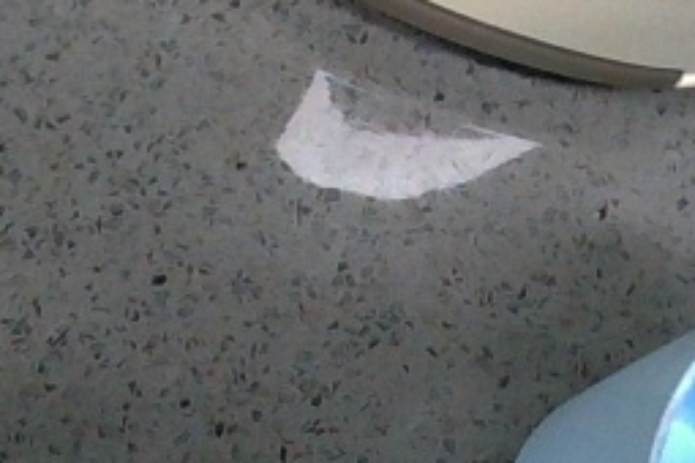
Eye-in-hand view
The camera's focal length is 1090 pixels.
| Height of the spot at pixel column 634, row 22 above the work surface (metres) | 0.04 |
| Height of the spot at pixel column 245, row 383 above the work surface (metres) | 0.00 |
